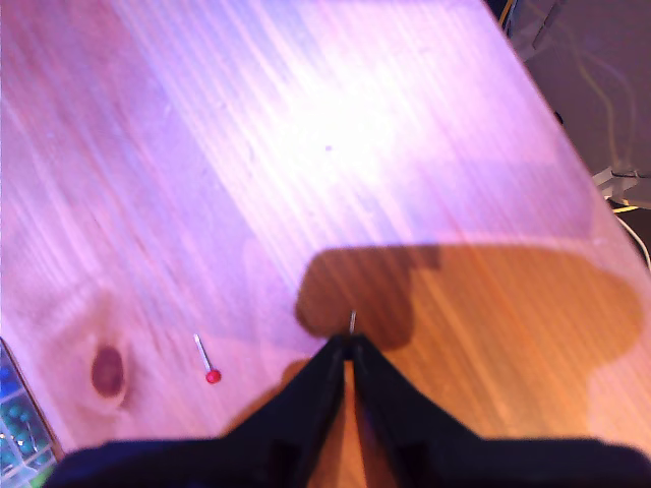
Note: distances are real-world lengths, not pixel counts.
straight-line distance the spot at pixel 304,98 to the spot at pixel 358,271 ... 5.2 centimeters
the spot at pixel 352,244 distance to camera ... 13.2 centimeters
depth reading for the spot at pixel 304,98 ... 13.0 centimeters
